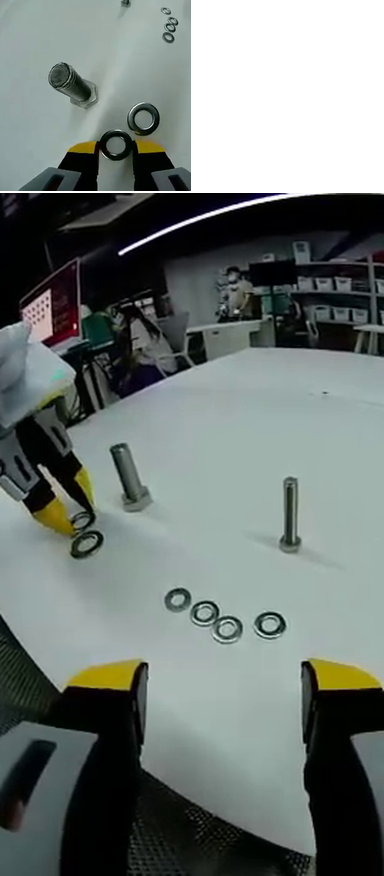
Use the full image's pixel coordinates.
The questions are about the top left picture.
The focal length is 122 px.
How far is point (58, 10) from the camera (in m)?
0.181
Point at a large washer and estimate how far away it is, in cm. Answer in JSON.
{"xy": [116, 145], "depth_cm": 12.4}
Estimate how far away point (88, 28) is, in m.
0.163
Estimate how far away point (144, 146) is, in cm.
8.9
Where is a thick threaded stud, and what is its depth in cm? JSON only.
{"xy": [69, 83], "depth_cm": 7.5}
